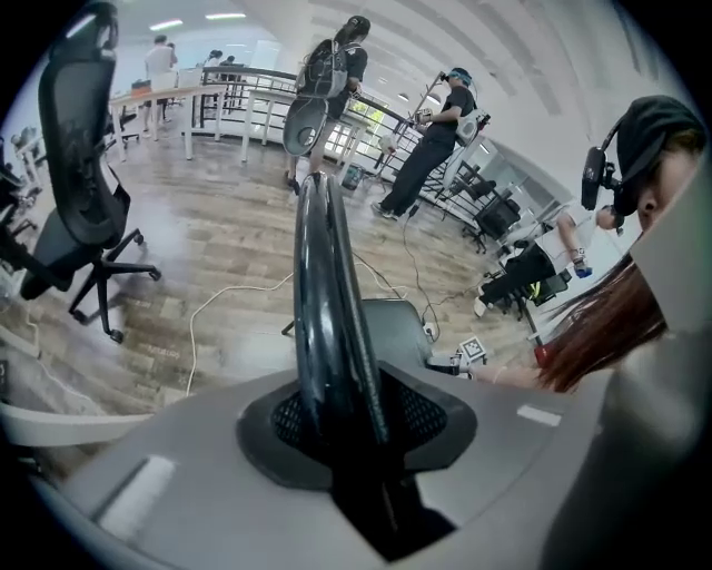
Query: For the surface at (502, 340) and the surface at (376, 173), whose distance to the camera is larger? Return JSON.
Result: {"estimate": "surface at (376, 173)"}
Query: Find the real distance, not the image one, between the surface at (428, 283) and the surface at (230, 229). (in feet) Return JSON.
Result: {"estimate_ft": 5.3}
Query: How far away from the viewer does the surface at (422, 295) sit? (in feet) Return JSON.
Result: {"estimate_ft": 4.4}
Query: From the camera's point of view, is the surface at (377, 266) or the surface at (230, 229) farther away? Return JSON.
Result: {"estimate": "surface at (377, 266)"}
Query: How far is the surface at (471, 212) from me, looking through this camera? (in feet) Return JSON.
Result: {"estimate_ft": 10.9}
